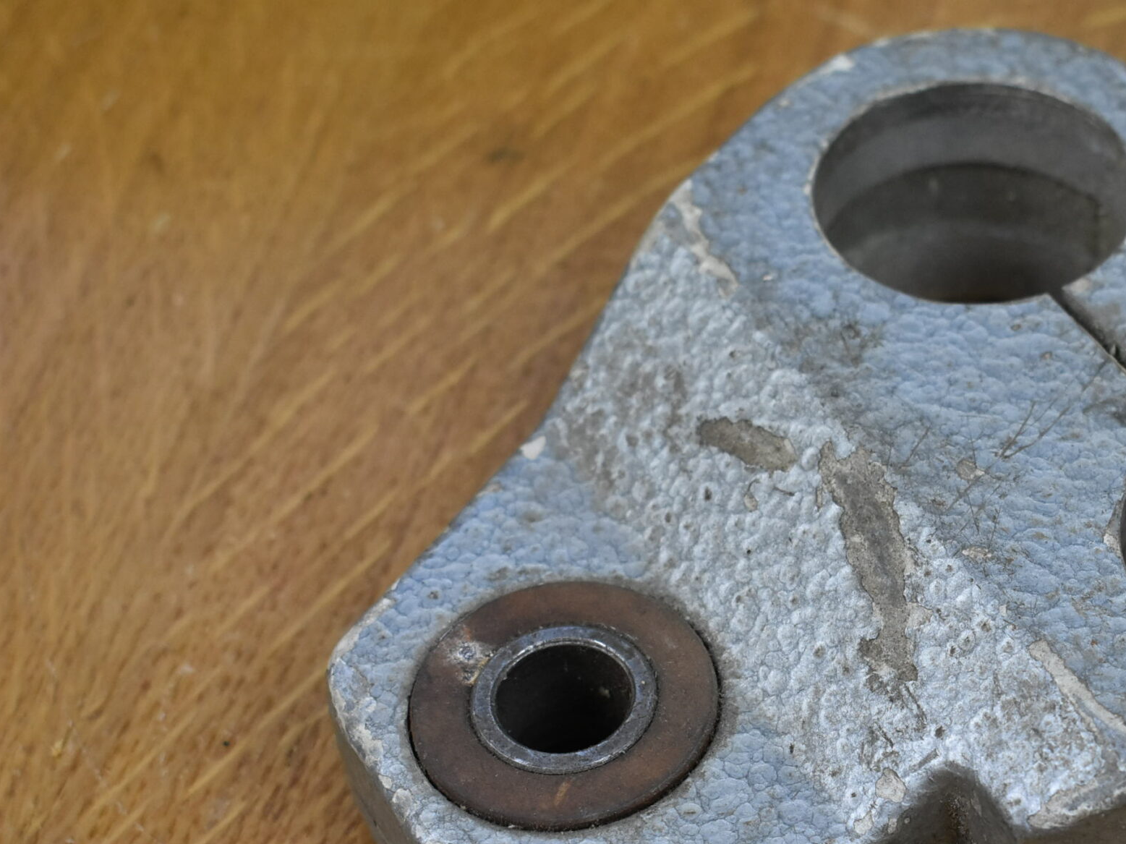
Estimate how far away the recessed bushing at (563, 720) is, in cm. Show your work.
Edges: (408, 704), (718, 704)
Physical size ≈ 2.9 cm
Apparent size = 718 - 408 = 310 px
Focal length ≈ 2780 px
Distance from the camera = focal length × physical size / apparent size = 2780 × 2.9 / 310 = 26.0 cm
